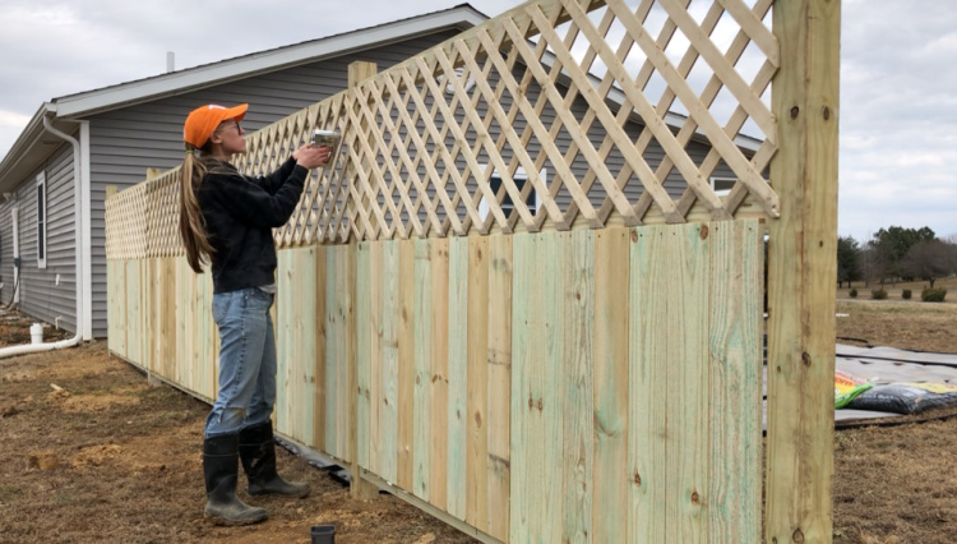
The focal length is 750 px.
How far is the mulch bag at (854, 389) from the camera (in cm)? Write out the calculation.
Opposite edges: (834, 387), (873, 386)
True size ≈ 28.4 cm
Size in the image = √((873 - 834)² + (387 - 386)²) = 39 px
Depth = focal length · true size / size in the image = 750 · 28.4 / 39 = 546.2 cm
